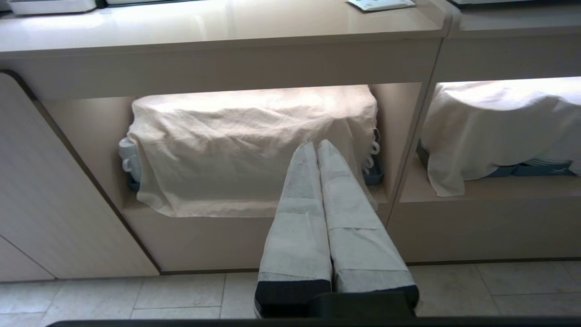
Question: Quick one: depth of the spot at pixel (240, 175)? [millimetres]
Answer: 896 mm from the camera.

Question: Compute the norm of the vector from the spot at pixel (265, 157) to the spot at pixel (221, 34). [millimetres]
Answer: ~384 mm

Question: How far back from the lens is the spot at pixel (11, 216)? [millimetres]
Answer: The camera is 902 mm from the spot at pixel (11, 216).

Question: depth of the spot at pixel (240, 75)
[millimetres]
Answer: It's roughly 594 mm from the lens.

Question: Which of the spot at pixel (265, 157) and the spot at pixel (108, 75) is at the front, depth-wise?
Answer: Going with the spot at pixel (108, 75).

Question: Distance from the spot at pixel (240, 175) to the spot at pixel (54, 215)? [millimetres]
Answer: It's about 579 mm.

